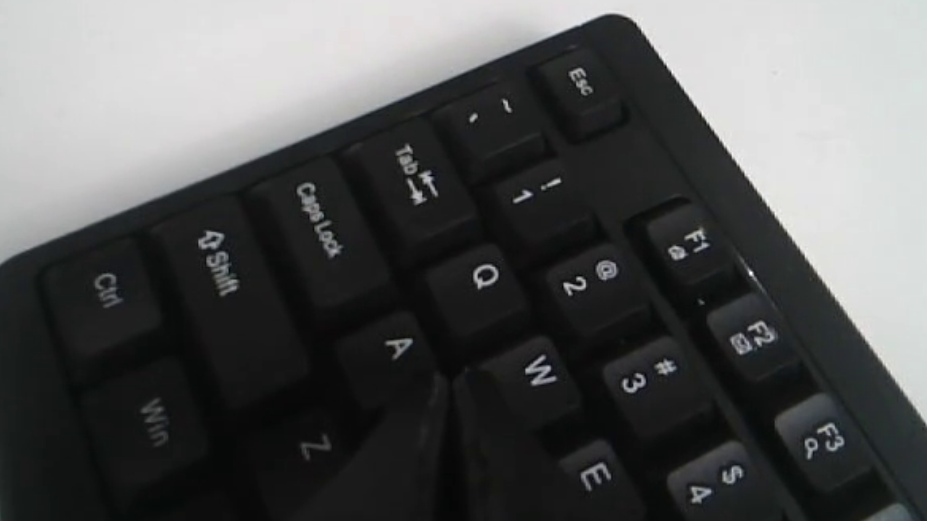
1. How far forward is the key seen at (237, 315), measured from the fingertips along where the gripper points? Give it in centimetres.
Looks like 2.1 centimetres.
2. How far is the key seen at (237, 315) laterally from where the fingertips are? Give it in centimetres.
About 3.6 centimetres left.
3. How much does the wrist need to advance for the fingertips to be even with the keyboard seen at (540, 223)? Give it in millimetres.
Roughly 33 millimetres.
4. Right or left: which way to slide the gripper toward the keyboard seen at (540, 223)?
I'd say right.
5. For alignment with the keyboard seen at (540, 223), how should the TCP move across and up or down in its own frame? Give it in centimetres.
It's 1.7 centimetres right and 2.9 centimetres up.
